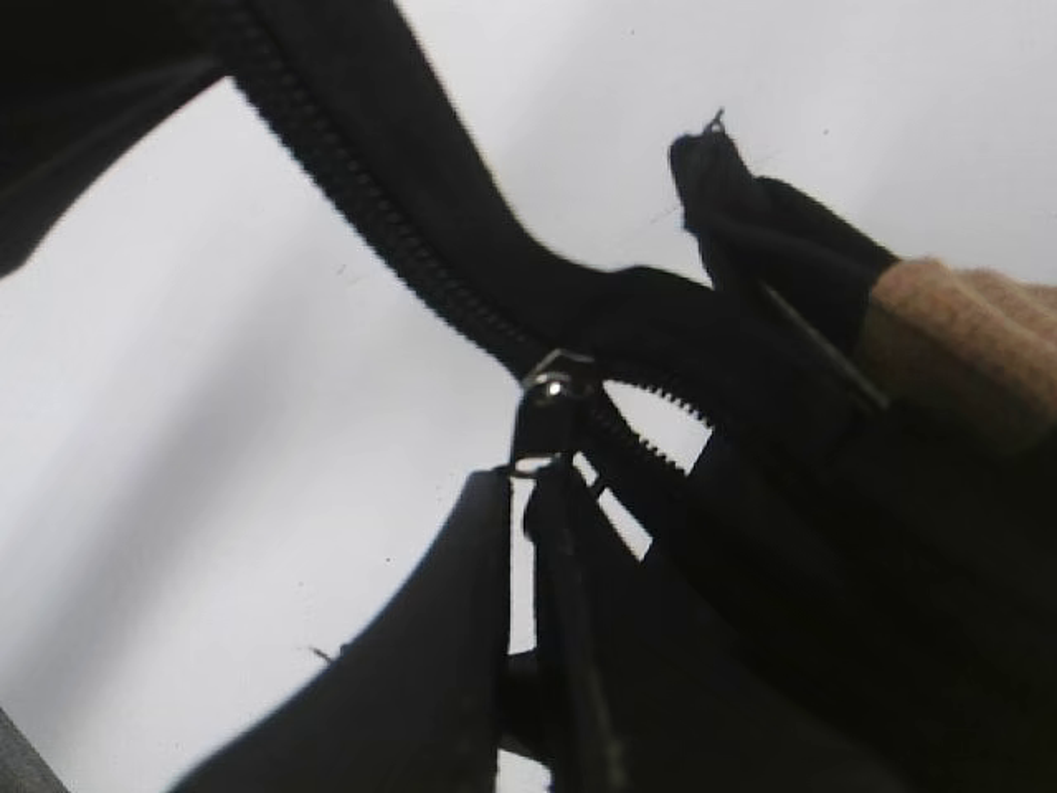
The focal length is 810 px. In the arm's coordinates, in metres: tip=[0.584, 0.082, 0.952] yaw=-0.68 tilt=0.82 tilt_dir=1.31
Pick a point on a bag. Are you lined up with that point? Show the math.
Bag: at (724, 681)
Going straight down, the gripper lands at: (729, 585)
Offset right in the image: about 0.034 m
Offset up in the image: about -0.017 m
Image right, in the arm's axes = (cos(yaw), sin(yaw)) = (cos(-0.68), sin(-0.68)) = (0.778, -0.629)
Image up, in the arm's axes = (-sin(yaw), cos(yaw)) = (0.629, 0.778)
Move = offset right * image right + offset up * image up = 0.034 * (0.778, -0.629) + (-0.017) * (0.629, 0.778) = (0.016, -0.035) m
Goal = tip + move = (0.584, 0.082) + (0.016, -0.035) = (0.600, 0.047) m
Distance to move = sqrt(0.016^2 + (-0.035)^2) = 0.038 m
Lined up (within 0.02 m)? 0.038 >= 0.02, so no
